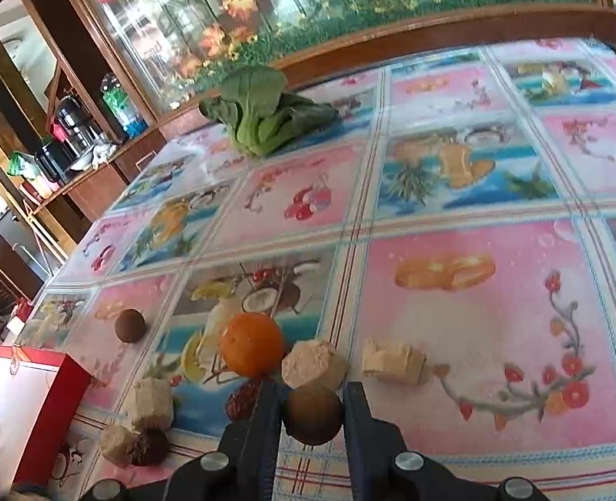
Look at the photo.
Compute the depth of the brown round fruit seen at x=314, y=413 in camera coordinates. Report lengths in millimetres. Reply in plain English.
About 102 millimeters.
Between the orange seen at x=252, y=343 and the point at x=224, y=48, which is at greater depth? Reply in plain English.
The more distant is the point at x=224, y=48.
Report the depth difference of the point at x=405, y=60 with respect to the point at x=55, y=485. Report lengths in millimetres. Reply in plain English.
The point at x=405, y=60 is farther by 294 millimeters.
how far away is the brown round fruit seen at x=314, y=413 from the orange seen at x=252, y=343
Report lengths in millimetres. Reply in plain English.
That's roughly 70 millimeters.
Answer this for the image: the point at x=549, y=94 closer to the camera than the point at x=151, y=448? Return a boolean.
False
